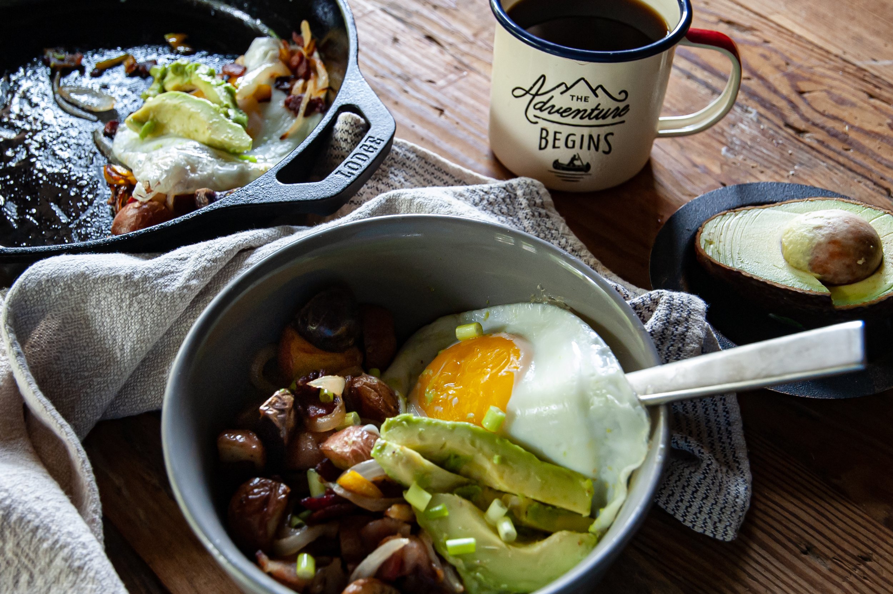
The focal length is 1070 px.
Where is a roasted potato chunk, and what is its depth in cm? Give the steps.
Position in the image: (312, 357)
Endpoints: (279, 352), (360, 363)
Apparent size = √((360 − 279)² + (363 − 352)²) = 82 px
Physical size ≈ 3.2 cm
Distance = focal length × physical size / apparent size = 1070 × 3.2 / 82 = 41.8 cm
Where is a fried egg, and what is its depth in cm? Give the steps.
Position in the image: (532, 391)
Endpoints: (417, 332), (647, 445)
Apparent size = √((647 − 417)² + (445 − 332)²) = 256 px
Physical size ≈ 9.5 cm
Distance = focal length × physical size / apparent size = 1070 × 9.5 / 256 = 39.7 cm
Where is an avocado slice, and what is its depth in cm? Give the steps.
Position in the image: (490, 461)
Endpoints: (385, 422), (590, 498)
Apparent size = √((590 − 385)² + (498 − 422)²) = 219 px
Physical size ≈ 7.6 cm
Distance = focal length × physical size / apparent size = 1070 × 7.6 / 219 = 37.1 cm
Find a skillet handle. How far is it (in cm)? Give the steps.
Position in the image: (347, 169)
Endpoints: (284, 211), (380, 101)
Apparent size = √((380 − 284)² + (211 − 101)²) = 146 px
Physical size ≈ 6.8 cm
Distance = focal length × physical size / apparent size = 1070 × 6.8 / 146 = 49.8 cm
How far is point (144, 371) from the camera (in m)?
0.453
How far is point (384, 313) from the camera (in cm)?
43.9
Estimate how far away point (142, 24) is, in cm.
67.8
